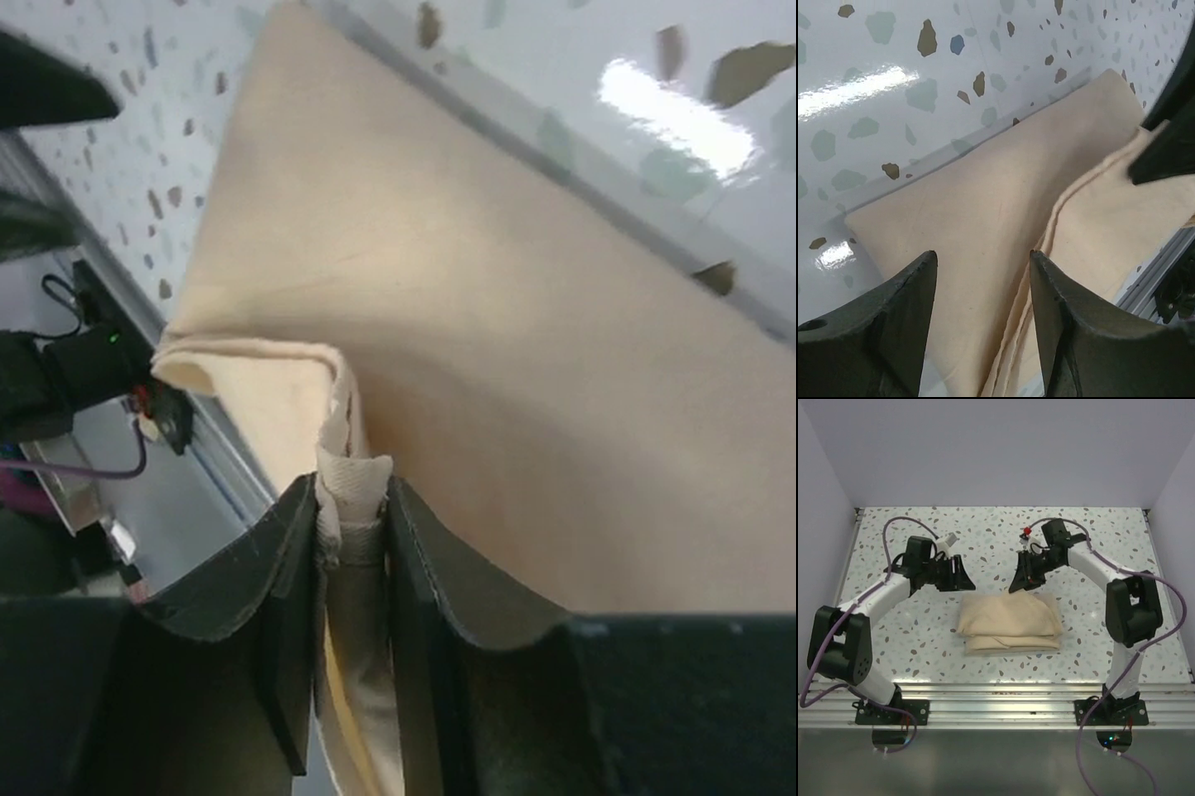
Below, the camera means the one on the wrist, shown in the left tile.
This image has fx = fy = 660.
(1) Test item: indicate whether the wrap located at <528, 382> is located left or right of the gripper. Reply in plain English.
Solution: Going by the photo, right.
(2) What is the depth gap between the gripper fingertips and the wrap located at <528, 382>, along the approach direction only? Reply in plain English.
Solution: 0.035 meters or so.
